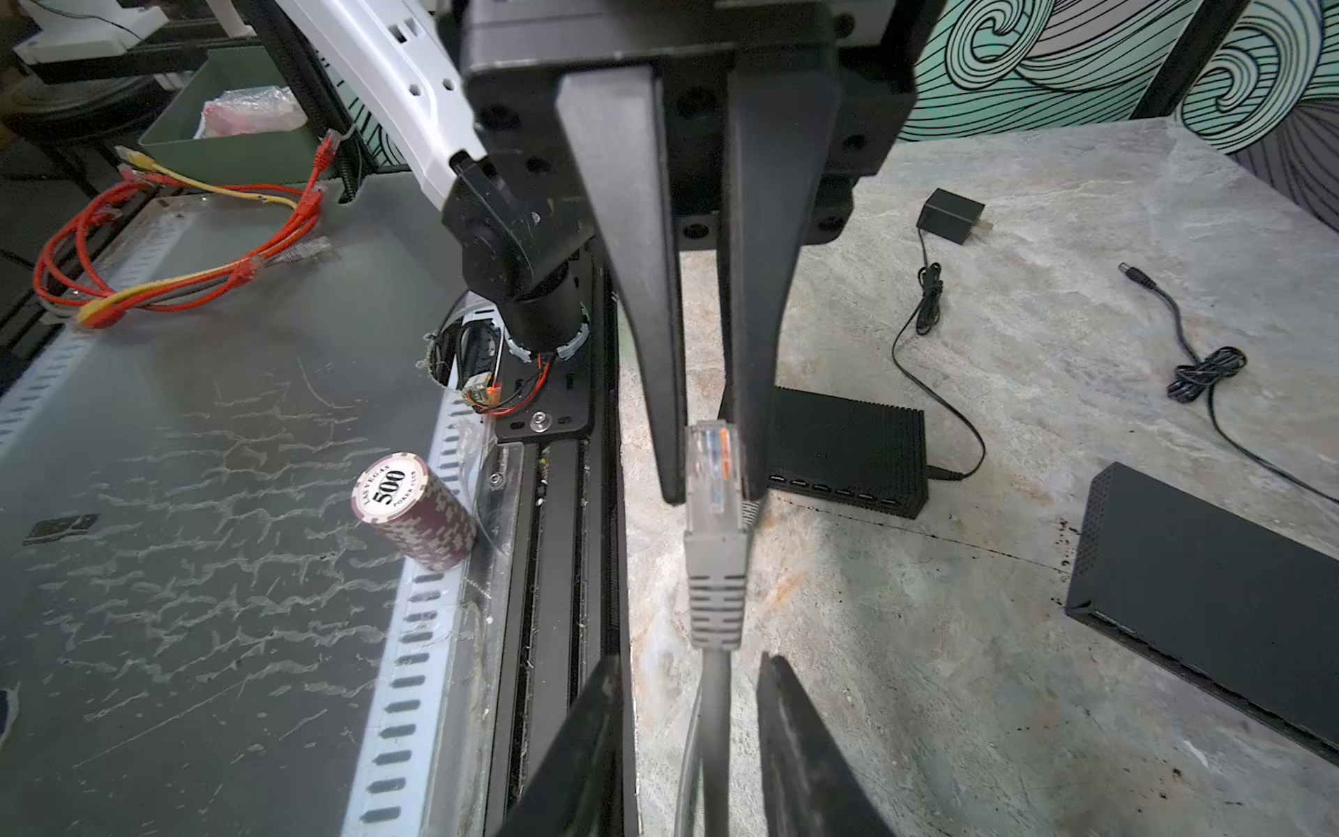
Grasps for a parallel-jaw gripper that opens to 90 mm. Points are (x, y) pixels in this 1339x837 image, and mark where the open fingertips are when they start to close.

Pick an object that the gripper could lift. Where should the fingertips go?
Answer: [[905, 208], [993, 242]]

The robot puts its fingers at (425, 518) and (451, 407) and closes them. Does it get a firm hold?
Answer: No

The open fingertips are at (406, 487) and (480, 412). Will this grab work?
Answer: No

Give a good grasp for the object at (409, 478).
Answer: [[372, 557], [460, 471]]

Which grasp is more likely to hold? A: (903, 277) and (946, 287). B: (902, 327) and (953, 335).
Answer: A

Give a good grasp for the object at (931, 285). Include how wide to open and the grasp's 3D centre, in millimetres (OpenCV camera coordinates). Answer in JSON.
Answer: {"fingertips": [[906, 297], [949, 305]], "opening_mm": 36, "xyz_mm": [210, -90, 416]}

